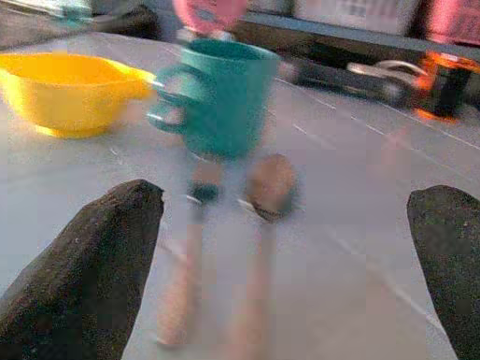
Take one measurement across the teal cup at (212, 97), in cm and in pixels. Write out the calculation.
Real span ≈ 9.3 cm
Opposite edges: (153, 83), (266, 110)
Span in pixels = √((266 - 153)² + (110 - 83)²) = 116 px
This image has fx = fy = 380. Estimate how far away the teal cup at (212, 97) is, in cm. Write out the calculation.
Depth = focal length × real span / span in pixels = 380 × 9.3 / 116 = 30.5 cm
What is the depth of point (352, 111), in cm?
54.1
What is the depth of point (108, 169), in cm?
29.8
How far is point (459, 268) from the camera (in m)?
0.078
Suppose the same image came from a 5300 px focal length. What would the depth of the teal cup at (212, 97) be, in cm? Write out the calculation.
Depth = focal length × real span / span in pixels = 5300 × 9.3 / 116 = 424.9 cm
